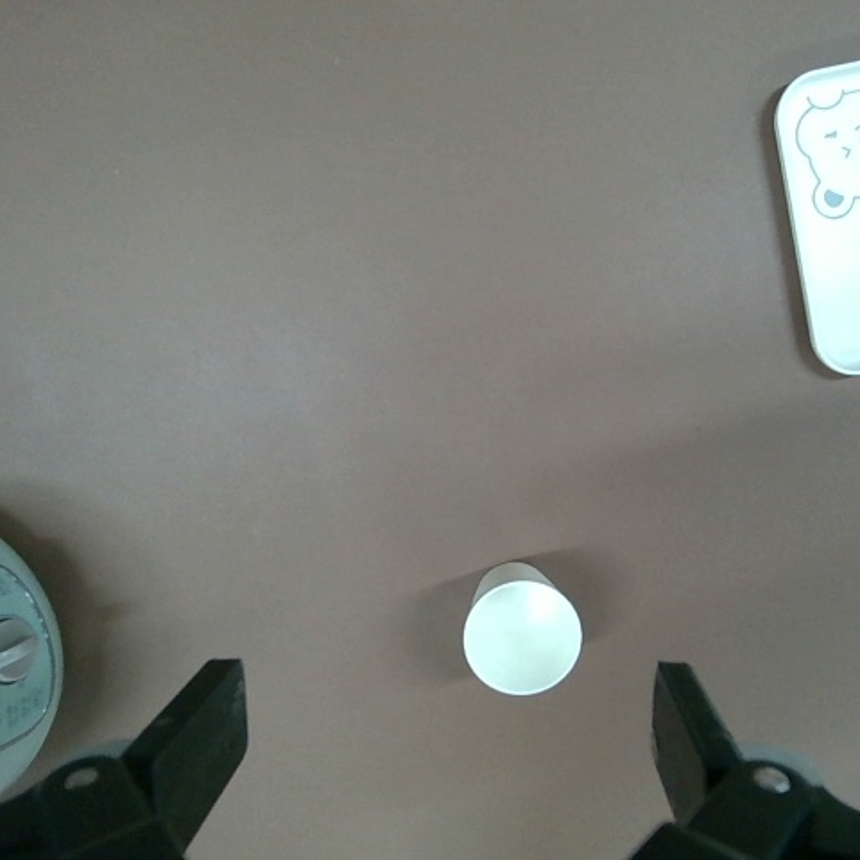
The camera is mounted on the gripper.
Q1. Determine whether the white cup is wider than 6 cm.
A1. yep

